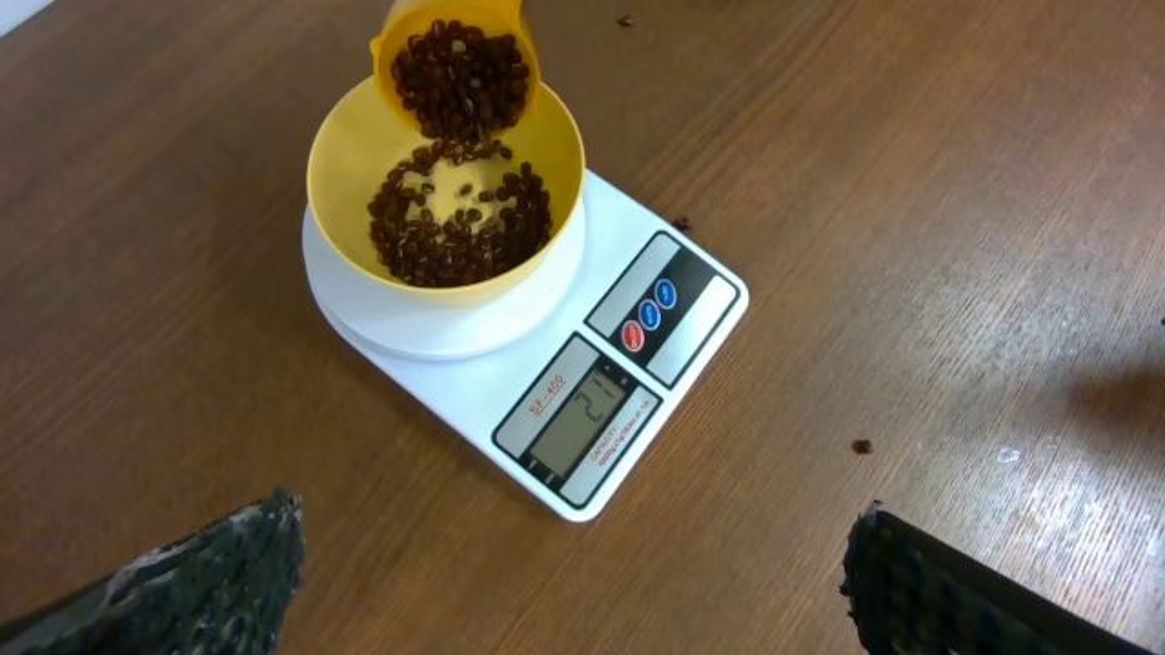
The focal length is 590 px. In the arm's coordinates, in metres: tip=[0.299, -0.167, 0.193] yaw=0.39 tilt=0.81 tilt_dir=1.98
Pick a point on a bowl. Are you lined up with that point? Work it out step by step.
Bowl: at (366, 139)
Going straight down, the gripper lands at: (587, 542)
Error right in the picture ≈ -0.105 m
Error up in the picture ≈ 0.181 m
Picture right, in the arm's axes = (cos(yaw), sin(yaw)) = (cos(0.39), sin(0.39)) = (0.925, 0.380)
Picture up, in the arm's axes = (-sin(yaw), cos(yaw)) = (-0.380, 0.925)
Move = error right × picture right + error up × picture up = -0.105 × (0.925, 0.380) + 0.181 × (-0.380, 0.925) = (-0.166, 0.128) m
New position = tip + move = (0.299, -0.167) + (-0.166, 0.128) = (0.133, -0.039) m
Length of the move = √((-0.166)² + 0.128²) = 0.210 m
Lined up (within 0.02 m)? 0.210 ≥ 0.02, so no
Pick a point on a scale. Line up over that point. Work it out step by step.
Scale: at (556, 370)
Going straight down, the gripper lands at: (587, 542)
Error right in the picture ≈ -0.016 m
Error up in the picture ≈ 0.080 m
Picture right, in the arm's axes = (cos(yaw), sin(yaw)) = (cos(0.39), sin(0.39)) = (0.925, 0.380)
Picture up, in the arm's axes = (-sin(yaw), cos(yaw)) = (-0.380, 0.925)
Move = error right × picture right + error up × picture up = -0.016 × (0.925, 0.380) + 0.080 × (-0.380, 0.925) = (-0.045, 0.068) m
New position = tip + move = (0.299, -0.167) + (-0.045, 0.068) = (0.254, -0.099) m
Length of the move = √((-0.045)² + 0.068²) = 0.082 m
Lined up already (within 0.02 m)? 0.082 ≥ 0.02, so no
